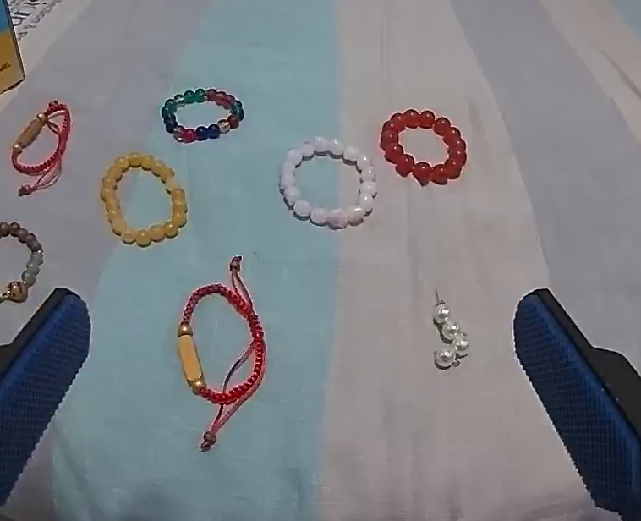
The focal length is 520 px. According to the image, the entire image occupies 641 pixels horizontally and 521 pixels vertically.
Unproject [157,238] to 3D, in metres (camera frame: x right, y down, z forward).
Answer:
(-0.105, -0.012, 0.327)

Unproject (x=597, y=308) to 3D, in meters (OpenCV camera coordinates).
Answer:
(0.183, 0.040, 0.314)

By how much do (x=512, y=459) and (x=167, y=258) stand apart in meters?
0.236

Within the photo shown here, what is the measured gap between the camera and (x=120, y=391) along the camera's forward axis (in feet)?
0.869

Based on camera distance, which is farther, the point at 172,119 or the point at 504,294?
the point at 172,119

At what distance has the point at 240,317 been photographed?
29.9 centimetres

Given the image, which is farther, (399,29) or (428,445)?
(399,29)

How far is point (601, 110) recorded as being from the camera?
0.446 meters

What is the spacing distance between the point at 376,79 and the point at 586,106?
0.699ft

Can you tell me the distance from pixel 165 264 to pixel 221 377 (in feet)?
0.278

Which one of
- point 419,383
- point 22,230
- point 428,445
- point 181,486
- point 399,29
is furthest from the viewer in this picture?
point 399,29

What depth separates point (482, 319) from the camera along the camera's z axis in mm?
307

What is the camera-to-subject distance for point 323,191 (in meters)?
0.357

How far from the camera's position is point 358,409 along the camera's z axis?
272mm

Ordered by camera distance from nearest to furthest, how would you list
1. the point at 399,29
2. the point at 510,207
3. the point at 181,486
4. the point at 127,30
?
the point at 181,486
the point at 510,207
the point at 127,30
the point at 399,29

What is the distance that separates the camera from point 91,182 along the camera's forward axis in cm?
34.6

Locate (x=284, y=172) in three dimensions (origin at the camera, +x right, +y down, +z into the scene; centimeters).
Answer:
(-2.5, -6.0, 35.4)

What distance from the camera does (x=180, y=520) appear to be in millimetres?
233

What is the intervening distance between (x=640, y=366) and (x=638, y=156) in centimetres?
21.9

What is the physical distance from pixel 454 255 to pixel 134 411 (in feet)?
0.711

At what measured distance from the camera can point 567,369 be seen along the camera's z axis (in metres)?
0.087

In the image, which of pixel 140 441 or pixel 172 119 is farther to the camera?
pixel 172 119

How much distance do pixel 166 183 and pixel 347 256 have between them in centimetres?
13.6
